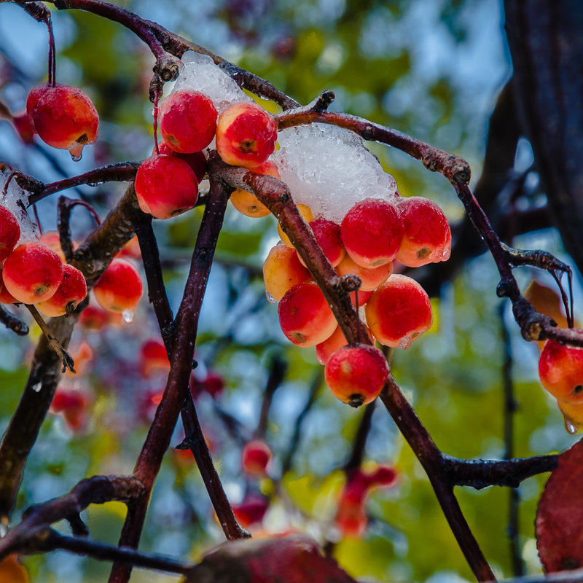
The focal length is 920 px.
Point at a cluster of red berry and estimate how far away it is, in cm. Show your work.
Pixel: (377, 290)
Endpoints: (326, 377), (410, 197)
Size in the image = sqrt((410 - 326)^2 + (377 - 197)^2) = 199 px
Real size: about 3.5 cm
Depth = focal length * real size / size in the image = 920 * 3.5 / 199 = 16.2 cm
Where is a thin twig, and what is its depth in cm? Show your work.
Pixel: (52, 339)
Endpoints: (28, 304), (73, 372)
Size in the image = sqrt((73 - 28)^2 + (372 - 304)^2) = 82 px
Real size: about 1.4 cm
Depth = focal length * real size / size in the image = 920 * 1.4 / 82 = 15.7 cm
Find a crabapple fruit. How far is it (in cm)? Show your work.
Pixel: (65, 118)
Endpoints: (35, 88), (87, 143)
Size in the image = sqrt((87 - 35)^2 + (143 - 88)^2) = 76 px
Real size: about 1.5 cm
Depth = focal length * real size / size in the image = 920 * 1.5 / 76 = 18.2 cm
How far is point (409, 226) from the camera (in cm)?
16.4
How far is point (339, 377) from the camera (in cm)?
13.7
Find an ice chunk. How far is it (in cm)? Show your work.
Pixel: (329, 170)
Endpoints: (280, 146), (393, 197)
Size in the image = sqrt((393 - 280)^2 + (197 - 146)^2) = 124 px
Real size: about 2.4 cm
Depth = focal length * real size / size in the image = 920 * 2.4 / 124 = 17.8 cm
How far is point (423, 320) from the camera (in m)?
0.17
